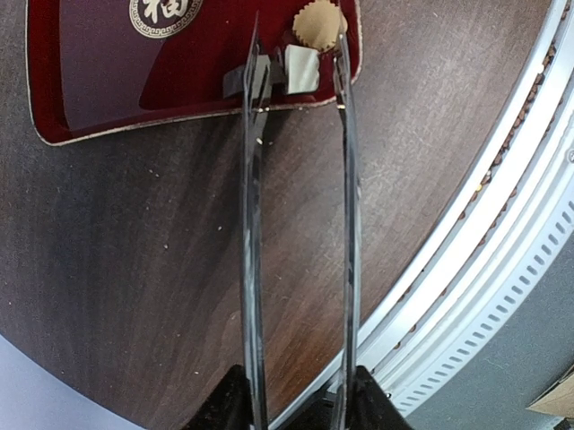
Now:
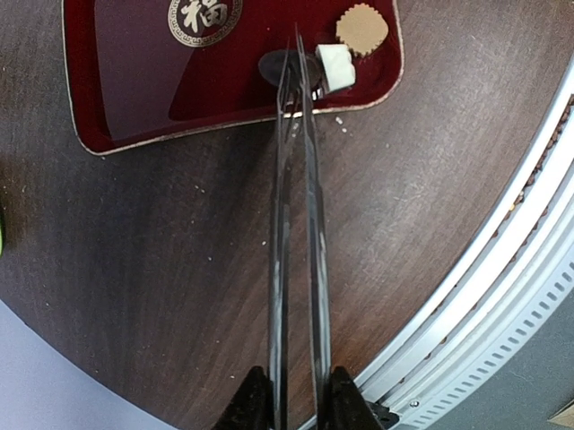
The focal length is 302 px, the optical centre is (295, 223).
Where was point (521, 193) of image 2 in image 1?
[488, 172]
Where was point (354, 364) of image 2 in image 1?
[321, 355]
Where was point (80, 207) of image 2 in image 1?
[37, 198]
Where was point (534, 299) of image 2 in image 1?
[506, 283]
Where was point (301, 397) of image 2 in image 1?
[269, 392]
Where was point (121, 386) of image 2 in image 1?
[87, 387]
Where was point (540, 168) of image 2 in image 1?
[507, 148]
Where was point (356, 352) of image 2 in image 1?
[322, 343]
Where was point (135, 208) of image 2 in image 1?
[91, 196]
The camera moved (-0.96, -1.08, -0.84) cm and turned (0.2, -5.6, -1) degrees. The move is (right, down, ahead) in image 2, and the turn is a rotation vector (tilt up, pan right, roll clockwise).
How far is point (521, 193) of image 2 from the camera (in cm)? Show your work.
In image 1: (488, 172)
Lens distortion: too large to triangulate
Depth ≈ 17.6 cm
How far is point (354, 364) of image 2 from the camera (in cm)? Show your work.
In image 1: (321, 355)
Lens distortion: too large to triangulate
Depth ≈ 25.3 cm
